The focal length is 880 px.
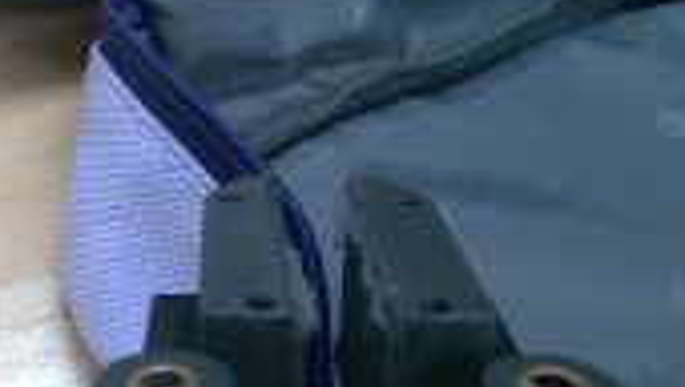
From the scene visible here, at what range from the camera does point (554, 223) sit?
0.162 meters

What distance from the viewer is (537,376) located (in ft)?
0.252

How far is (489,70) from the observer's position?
0.181 meters

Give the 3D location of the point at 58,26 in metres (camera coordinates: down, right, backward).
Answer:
(-0.031, -0.053, -0.162)

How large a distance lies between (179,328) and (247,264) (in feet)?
0.033

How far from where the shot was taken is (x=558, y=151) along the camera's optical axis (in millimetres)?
172

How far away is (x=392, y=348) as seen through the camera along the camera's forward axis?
80 millimetres

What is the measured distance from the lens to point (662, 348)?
149mm

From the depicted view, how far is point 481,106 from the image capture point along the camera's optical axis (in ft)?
0.573

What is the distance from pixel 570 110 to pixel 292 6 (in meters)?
0.059

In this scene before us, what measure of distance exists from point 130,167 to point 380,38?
0.227ft

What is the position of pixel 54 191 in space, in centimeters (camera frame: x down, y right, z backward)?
(0.0, -4.9, -14.4)

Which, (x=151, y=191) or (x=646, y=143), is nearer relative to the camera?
(x=151, y=191)

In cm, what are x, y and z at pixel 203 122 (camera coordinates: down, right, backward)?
(-0.9, -1.8, -11.1)

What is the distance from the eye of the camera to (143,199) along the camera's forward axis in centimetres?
11.4

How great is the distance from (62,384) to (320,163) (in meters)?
0.058

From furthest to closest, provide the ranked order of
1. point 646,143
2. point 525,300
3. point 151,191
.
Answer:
1. point 646,143
2. point 525,300
3. point 151,191

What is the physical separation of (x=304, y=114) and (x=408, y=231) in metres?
0.066

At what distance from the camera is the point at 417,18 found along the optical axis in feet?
0.578

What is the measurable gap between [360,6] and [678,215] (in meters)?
0.071

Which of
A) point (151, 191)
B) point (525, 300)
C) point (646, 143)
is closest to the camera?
point (151, 191)

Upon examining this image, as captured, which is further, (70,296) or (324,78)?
(324,78)
